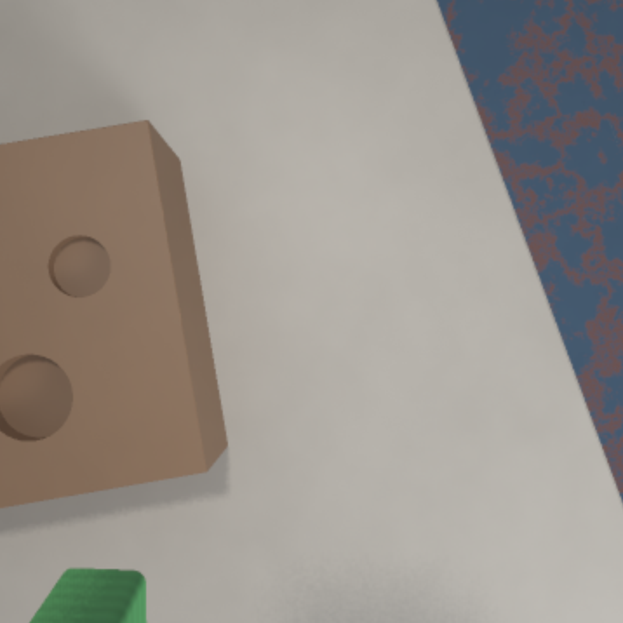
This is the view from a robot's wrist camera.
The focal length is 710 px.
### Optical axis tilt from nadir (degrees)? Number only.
2

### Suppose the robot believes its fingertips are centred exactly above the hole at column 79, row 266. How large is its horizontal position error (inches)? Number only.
6

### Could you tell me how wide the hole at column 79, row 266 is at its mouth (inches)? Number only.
1

